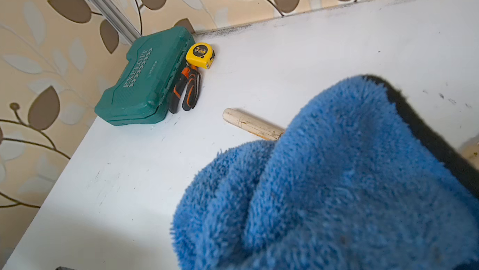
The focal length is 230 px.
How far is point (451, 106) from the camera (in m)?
0.304
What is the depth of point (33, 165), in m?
0.606
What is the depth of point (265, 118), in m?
0.417
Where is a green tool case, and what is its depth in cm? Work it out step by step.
Location: (135, 101)
Edges: (123, 124), (177, 26)
Size in pixels = √((177 − 123)² + (124 − 26)²) = 112 px
Real size ≈ 26.0 cm
Distance = focal length × real size / size in pixels = 230 × 26.0 / 112 = 53.4 cm
